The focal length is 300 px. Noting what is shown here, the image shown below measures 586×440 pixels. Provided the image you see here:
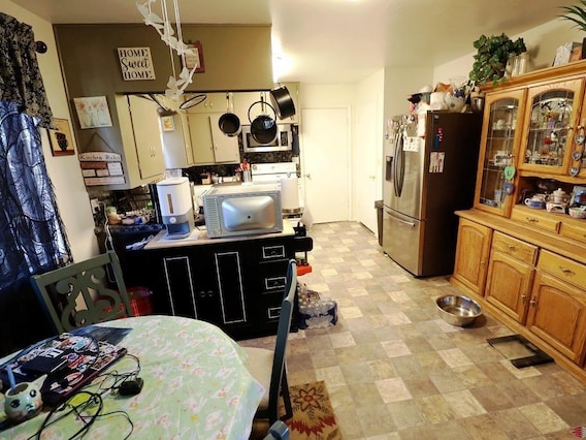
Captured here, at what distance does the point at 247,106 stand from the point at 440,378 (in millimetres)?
3883

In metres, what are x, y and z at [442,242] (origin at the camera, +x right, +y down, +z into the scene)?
(1.60, 0.24, 3.07)

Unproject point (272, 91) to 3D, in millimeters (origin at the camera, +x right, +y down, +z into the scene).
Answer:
(-151, -1003, 2318)

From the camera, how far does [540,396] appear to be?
1685 mm

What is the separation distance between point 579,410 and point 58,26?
4.12 metres

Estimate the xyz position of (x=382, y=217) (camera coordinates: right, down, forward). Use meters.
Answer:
(1.22, -0.03, 3.96)

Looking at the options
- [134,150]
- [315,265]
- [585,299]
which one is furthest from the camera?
[315,265]

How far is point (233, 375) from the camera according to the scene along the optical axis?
1.03 metres

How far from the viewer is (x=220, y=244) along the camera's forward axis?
2.21 meters

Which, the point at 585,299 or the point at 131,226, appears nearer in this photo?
the point at 585,299

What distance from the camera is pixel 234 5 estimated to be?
195 cm

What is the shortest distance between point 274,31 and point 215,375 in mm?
2524

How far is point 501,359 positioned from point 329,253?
91.8 inches

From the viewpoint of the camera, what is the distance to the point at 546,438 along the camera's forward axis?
145 cm

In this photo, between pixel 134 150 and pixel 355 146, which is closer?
pixel 134 150

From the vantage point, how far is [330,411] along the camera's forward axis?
170cm

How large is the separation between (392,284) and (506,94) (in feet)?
6.57

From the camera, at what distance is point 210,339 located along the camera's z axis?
123cm

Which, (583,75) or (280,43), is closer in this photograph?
(583,75)

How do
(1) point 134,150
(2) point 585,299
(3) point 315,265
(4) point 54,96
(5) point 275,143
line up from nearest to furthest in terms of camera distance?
(2) point 585,299, (4) point 54,96, (1) point 134,150, (3) point 315,265, (5) point 275,143

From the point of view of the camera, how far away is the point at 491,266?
96.3 inches

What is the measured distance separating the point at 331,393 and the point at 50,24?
3128mm

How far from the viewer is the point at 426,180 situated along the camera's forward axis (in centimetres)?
287
